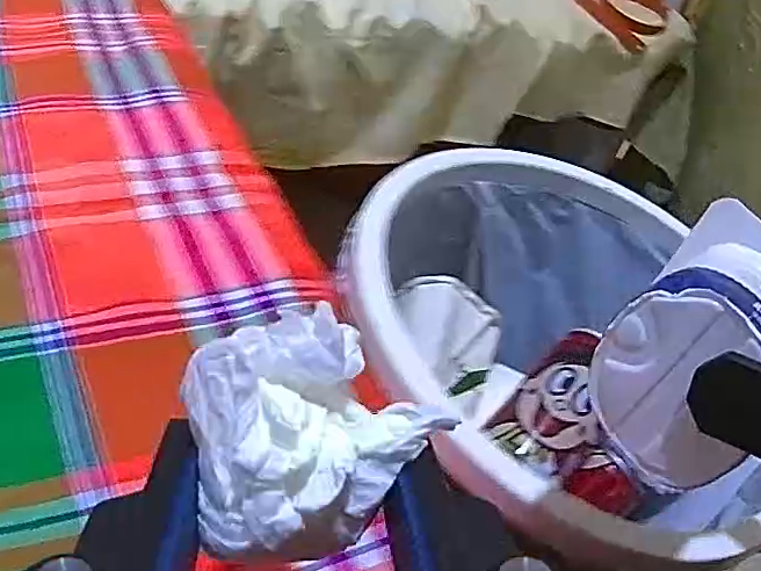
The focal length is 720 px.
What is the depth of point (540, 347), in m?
0.418
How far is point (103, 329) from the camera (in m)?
0.234
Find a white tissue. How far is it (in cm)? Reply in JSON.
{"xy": [297, 463], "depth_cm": 9.7}
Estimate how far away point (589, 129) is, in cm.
105.1
